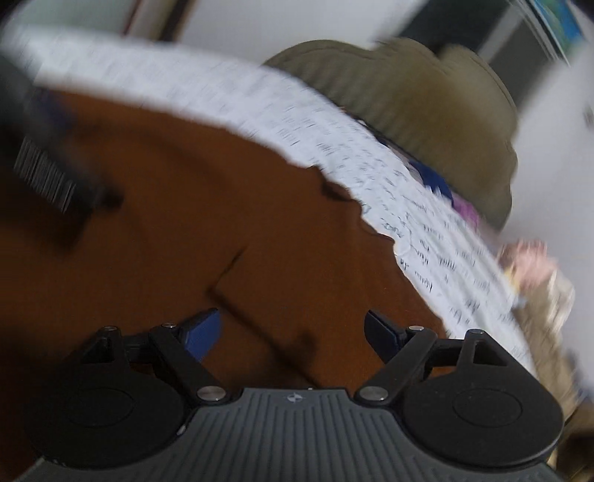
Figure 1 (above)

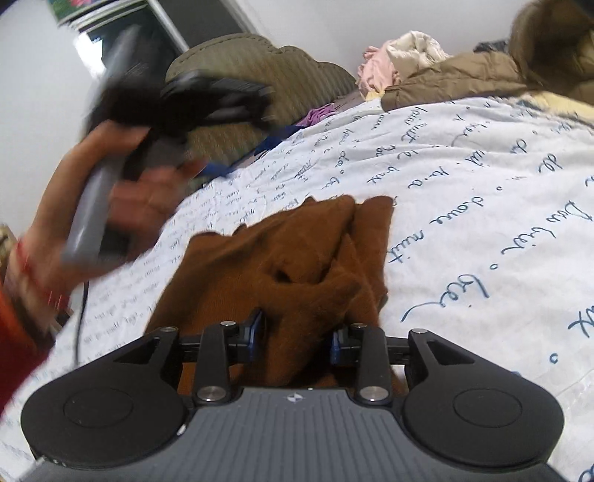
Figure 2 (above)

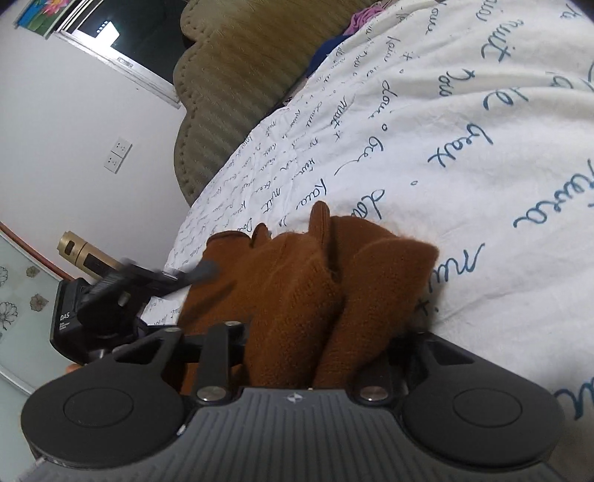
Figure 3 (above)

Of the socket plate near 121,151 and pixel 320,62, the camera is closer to pixel 320,62.
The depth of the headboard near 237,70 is 1.132 m.
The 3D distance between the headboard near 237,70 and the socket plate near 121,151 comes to 0.709 m.
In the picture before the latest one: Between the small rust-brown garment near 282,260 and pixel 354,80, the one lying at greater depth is pixel 354,80.
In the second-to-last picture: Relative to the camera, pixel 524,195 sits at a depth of 0.149 m.
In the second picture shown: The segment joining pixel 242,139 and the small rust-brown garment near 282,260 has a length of 1.532 m.
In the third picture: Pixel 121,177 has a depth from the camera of 1.175 m.
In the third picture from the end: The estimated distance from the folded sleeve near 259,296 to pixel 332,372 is 0.073 m.
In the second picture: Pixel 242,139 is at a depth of 1.523 m.
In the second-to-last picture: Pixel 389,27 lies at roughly 1.474 m from the camera.
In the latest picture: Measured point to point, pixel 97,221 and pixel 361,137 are 1.467 m apart.
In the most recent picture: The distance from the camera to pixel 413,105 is 0.161 m.
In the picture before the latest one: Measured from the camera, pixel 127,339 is 0.318 m away.
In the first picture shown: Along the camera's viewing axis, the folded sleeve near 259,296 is 0.185 m out.
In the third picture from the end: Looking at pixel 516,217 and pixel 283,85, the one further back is pixel 516,217.
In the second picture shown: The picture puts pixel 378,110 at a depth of 0.526 m.
